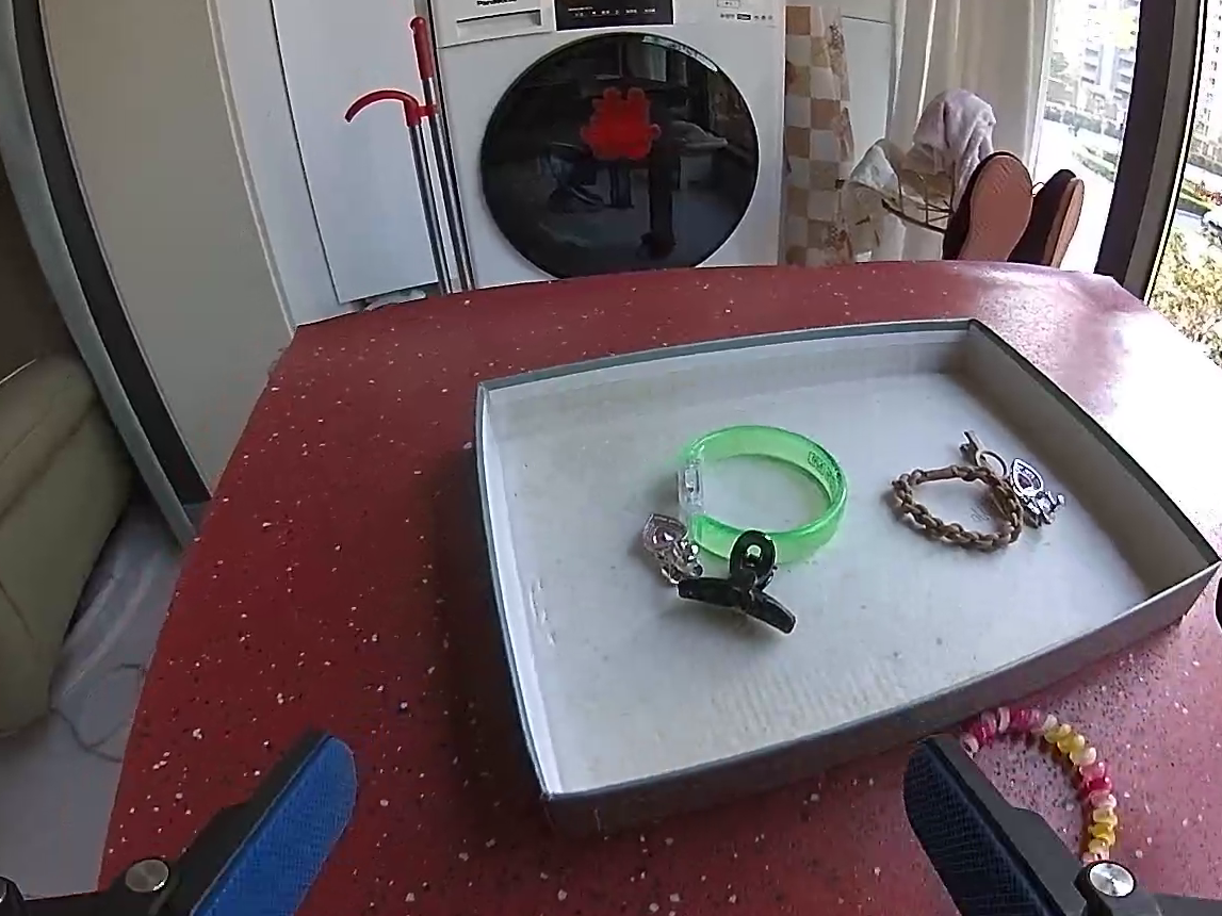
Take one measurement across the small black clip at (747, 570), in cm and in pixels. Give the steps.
True size: about 3.0 cm
Edges: (734, 610), (761, 532)
Size in the image = sqrt((761 - 734)^2 + (610 - 532)^2) = 83 px
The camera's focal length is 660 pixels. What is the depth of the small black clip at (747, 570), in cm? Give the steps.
Distance = focal length * true size / size in the image = 660 * 3.0 / 83 = 23.9 cm
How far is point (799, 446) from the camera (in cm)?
28.5
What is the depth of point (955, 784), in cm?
8.9
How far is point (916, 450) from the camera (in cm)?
29.9
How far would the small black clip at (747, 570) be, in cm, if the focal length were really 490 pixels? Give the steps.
Distance = focal length * true size / size in the image = 490 * 3.0 / 83 = 17.7 cm
